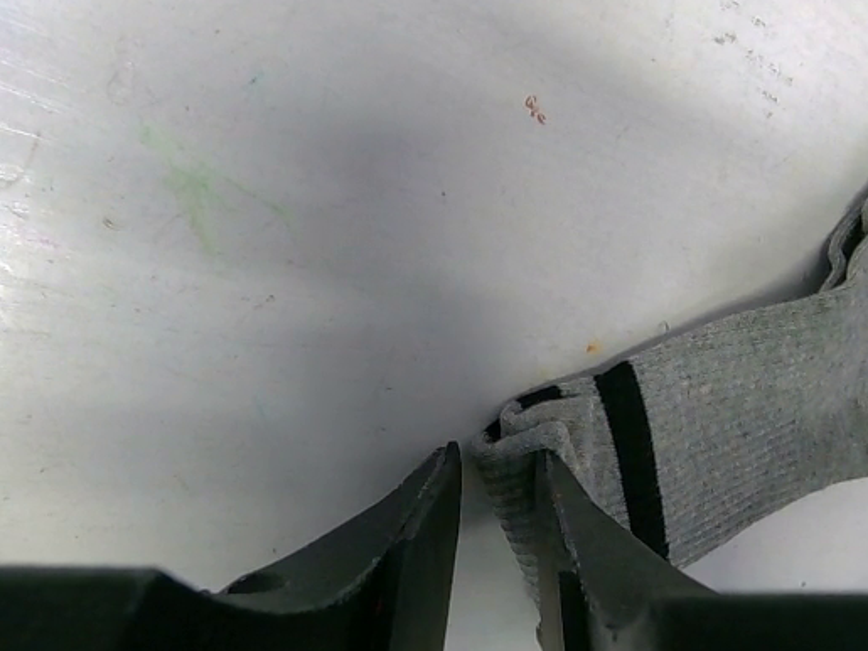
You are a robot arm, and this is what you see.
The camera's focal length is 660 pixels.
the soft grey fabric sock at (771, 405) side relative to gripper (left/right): right
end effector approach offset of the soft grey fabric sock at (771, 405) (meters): 0.037
